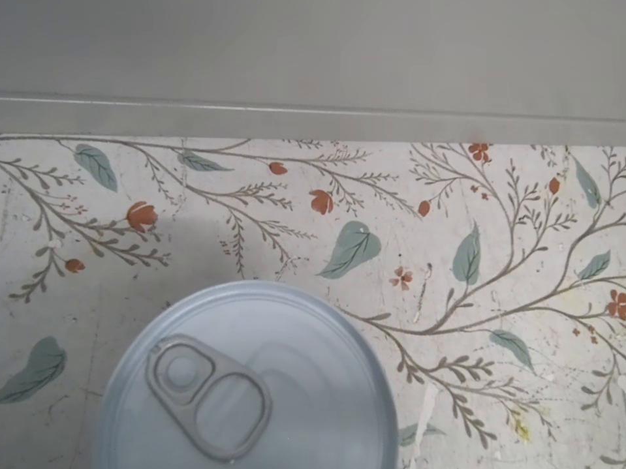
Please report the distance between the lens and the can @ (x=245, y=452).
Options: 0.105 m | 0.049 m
0.105 m
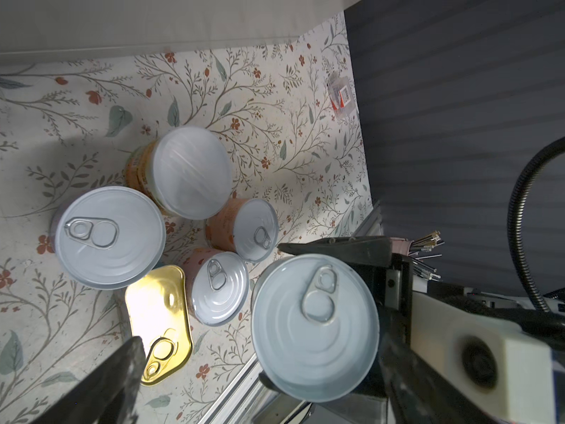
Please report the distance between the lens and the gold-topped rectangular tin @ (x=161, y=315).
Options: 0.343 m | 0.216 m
0.216 m
